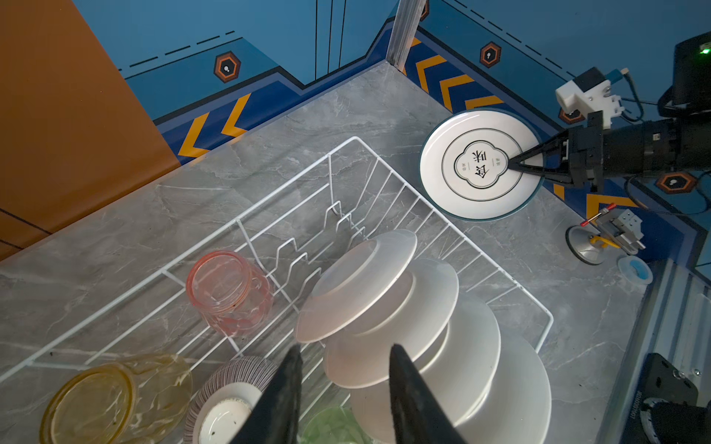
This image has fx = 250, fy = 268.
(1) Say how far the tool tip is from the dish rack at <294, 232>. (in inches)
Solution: 13.0
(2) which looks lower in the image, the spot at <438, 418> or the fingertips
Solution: the spot at <438, 418>
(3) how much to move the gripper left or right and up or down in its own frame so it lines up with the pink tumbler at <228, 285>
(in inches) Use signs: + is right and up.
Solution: [-4.7, -3.3]
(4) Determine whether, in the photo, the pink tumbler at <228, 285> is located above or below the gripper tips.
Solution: above
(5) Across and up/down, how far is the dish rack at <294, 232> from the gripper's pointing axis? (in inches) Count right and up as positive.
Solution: [-3.2, -4.6]
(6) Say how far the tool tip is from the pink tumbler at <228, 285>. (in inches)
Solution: 7.9
